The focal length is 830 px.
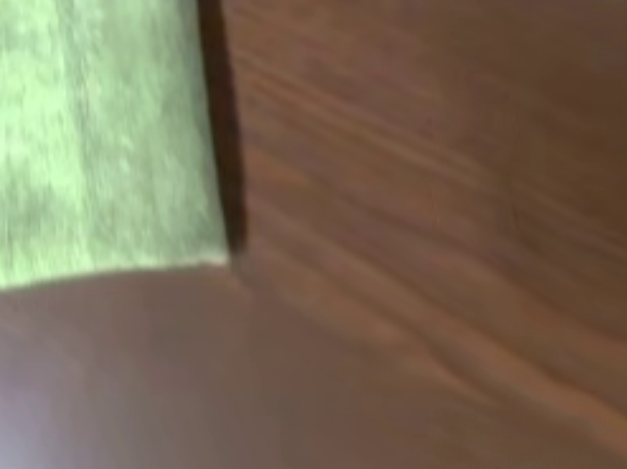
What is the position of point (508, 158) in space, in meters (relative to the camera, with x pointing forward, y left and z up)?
(0.350, -0.081, 0.032)

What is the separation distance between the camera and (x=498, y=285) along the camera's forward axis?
34.4cm

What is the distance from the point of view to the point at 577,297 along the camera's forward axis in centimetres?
34.6

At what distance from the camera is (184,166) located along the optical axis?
1.025 ft

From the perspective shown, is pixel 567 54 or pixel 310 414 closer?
pixel 310 414

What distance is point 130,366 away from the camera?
0.328 metres

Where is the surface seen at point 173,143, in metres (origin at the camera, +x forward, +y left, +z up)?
(0.310, 0.053, 0.035)

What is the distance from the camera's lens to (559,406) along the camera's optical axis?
1.119 feet

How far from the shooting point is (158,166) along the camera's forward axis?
30.9 cm

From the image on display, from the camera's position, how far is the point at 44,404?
1.062 ft

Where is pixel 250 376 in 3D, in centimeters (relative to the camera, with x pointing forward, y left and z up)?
(33.2, 2.6, -5.6)

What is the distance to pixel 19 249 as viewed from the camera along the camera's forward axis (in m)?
0.296

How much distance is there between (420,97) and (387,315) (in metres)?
0.093

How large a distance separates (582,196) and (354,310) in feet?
0.352

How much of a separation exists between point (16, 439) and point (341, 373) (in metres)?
0.131

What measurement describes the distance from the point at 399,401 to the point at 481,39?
15.6cm

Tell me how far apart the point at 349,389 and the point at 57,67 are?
0.170 meters

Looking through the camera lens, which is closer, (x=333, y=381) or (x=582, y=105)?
(x=333, y=381)

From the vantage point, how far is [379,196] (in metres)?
0.344

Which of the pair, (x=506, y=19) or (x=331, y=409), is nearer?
(x=331, y=409)

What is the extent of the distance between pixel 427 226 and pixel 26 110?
0.166 meters
